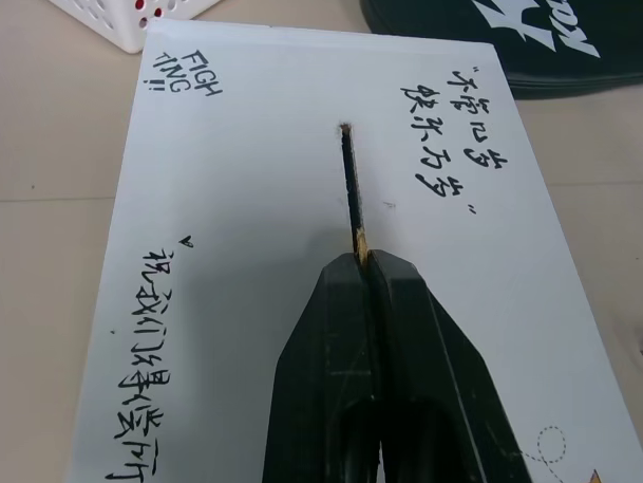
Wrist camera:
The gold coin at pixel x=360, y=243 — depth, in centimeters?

About 9.4 centimeters

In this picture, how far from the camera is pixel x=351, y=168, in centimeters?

About 12.5 centimeters

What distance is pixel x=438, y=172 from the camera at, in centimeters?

About 13.4 centimeters

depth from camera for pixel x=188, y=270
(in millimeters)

About 108 millimeters

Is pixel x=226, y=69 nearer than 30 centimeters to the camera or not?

Yes

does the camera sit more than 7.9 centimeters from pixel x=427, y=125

Yes

